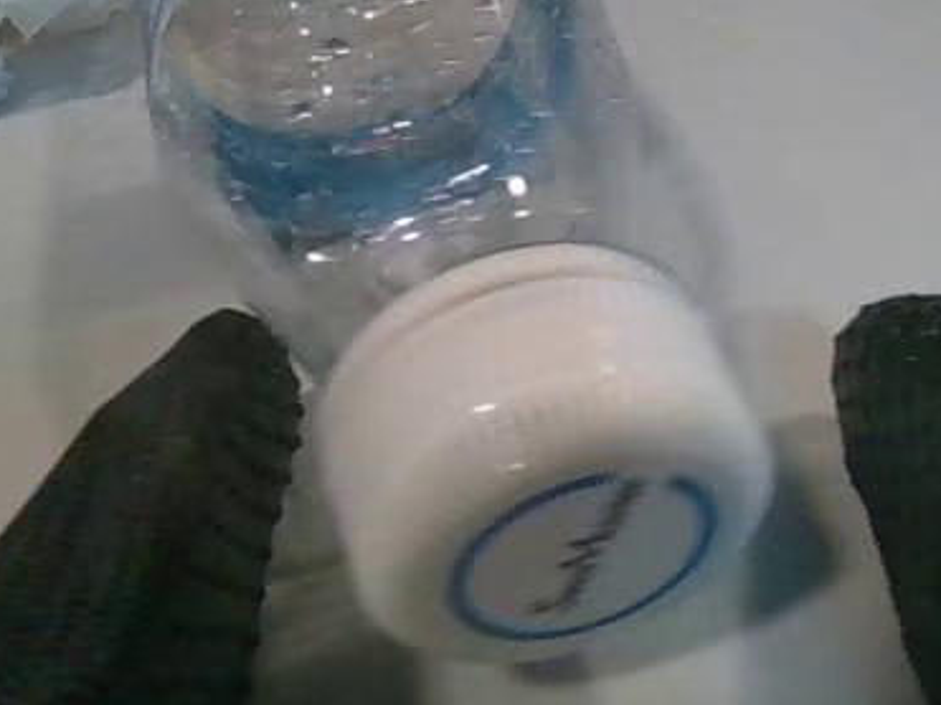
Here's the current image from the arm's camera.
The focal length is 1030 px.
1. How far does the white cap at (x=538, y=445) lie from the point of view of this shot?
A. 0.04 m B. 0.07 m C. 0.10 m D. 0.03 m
B
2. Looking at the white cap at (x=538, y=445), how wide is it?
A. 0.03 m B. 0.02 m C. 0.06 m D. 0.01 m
A
